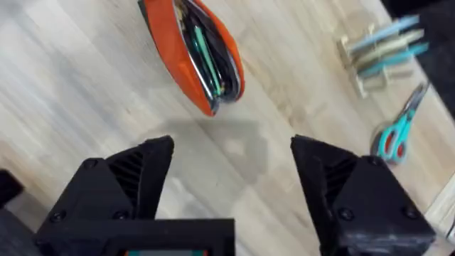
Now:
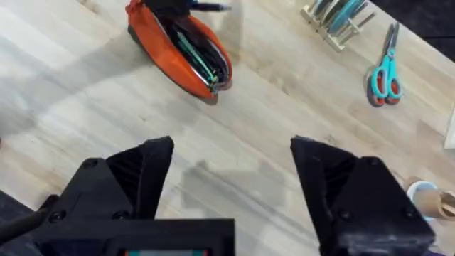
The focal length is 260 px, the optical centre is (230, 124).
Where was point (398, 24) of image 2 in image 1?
[428, 85]
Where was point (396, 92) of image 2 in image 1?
[400, 155]
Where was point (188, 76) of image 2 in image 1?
[193, 84]
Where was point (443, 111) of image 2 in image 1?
[435, 185]
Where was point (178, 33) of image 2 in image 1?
[196, 27]
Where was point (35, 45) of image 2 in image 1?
out of view
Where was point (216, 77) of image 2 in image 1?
[222, 90]
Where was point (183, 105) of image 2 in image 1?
[178, 108]
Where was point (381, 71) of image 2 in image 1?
[394, 130]
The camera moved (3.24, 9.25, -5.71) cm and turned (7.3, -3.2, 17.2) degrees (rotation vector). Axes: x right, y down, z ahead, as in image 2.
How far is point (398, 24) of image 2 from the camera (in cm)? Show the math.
Same point in image 1: (428, 85)
Lens distortion: small
With the camera's turn undone = (428, 85) rotated by (-7.3, 3.2, -17.2) degrees = (430, 57)
Disparity in y = 57 − 24 = 33 px
Pixels from centre = 57 − 124 = -67 px
Depth = (focal length × move down − pixels from centre × move ahead) / disparity = (260 × 9.25 − (-67) × (-5.71)) / 33 = (2405 − 382.57) / 33 = 2022.43 / 33 = 61.3 cm
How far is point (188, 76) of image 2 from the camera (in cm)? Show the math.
Same point in image 1: (193, 84)
Lens distortion: small
With the camera's turn undone = (193, 84) rotated by (-7.3, 3.2, -17.2) degrees = (203, 127)
Disparity in y = 127 − 76 = 51 px
Pixels from centre = 127 − 124 = 3 px
Depth = (focal length × move down − pixels from centre × move ahead) / disparity = (260 × 9.25 − 3 × (-5.71)) / 51 = (2405 − (-17.13)) / 51 = 2422.13 / 51 = 47.5 cm
